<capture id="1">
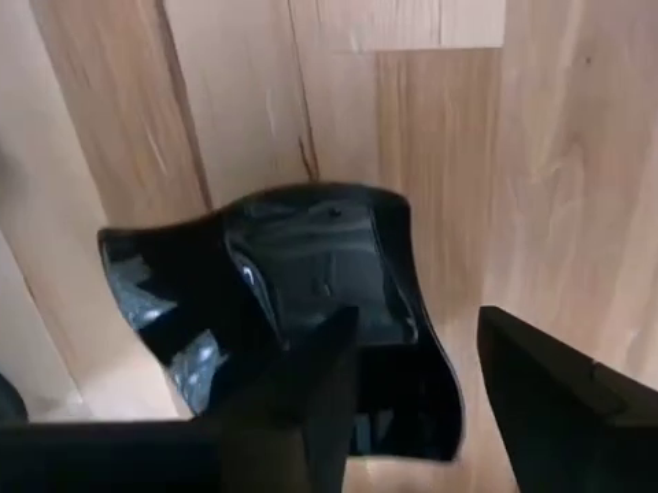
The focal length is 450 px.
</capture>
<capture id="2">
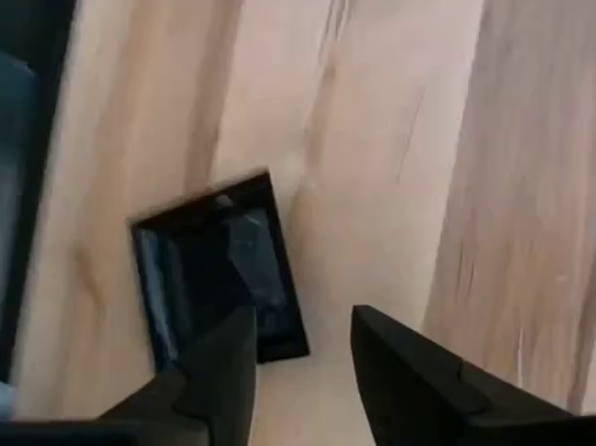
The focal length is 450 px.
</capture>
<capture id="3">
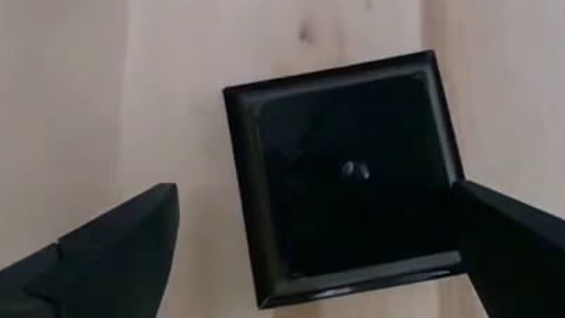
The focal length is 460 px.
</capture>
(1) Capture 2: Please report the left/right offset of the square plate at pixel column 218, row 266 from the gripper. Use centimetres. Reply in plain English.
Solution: Something like 2.9 cm to the left.
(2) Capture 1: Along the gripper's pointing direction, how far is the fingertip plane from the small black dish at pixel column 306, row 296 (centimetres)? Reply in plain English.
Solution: Roughly 1.5 cm ahead of the tips.
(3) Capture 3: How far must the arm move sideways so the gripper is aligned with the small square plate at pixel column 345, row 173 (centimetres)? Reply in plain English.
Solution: It's 0.5 cm to the right.
